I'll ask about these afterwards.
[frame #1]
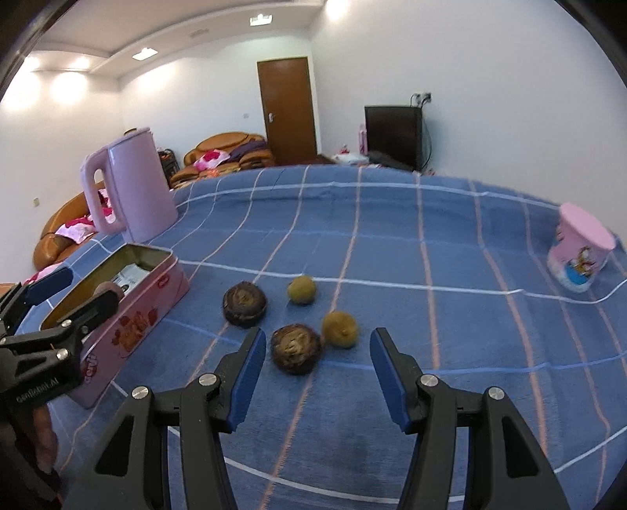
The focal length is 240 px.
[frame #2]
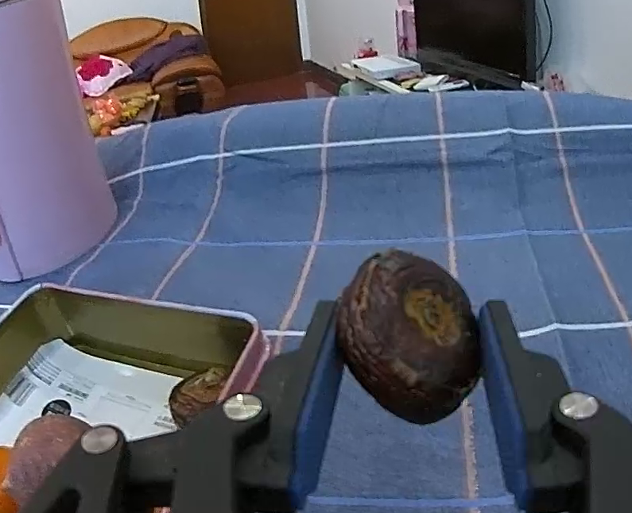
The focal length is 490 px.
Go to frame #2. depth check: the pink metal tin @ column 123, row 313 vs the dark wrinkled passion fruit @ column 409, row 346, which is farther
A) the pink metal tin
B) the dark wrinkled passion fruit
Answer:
A
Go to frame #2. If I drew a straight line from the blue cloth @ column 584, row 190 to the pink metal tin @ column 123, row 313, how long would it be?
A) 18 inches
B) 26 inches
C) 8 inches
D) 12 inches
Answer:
D
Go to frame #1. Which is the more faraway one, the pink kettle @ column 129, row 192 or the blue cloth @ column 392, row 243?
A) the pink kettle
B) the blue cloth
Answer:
A
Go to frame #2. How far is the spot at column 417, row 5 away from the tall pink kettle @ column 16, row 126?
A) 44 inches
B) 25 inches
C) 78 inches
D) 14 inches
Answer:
C
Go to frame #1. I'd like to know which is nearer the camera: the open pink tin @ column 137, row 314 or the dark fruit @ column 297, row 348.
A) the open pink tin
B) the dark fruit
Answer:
B
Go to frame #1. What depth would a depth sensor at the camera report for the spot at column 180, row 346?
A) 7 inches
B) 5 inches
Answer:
A
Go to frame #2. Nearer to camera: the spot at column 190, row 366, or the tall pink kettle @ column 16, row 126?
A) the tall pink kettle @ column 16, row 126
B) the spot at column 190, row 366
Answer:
B
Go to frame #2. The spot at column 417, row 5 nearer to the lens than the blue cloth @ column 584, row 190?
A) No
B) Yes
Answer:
A
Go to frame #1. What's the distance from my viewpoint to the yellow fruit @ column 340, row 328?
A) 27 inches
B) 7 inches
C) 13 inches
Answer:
B
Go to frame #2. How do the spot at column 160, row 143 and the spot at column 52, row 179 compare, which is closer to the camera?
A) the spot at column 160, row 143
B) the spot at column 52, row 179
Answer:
B
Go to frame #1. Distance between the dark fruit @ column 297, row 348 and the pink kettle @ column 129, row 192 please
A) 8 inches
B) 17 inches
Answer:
B
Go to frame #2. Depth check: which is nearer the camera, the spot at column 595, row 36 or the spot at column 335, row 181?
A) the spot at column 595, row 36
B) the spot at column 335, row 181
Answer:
B
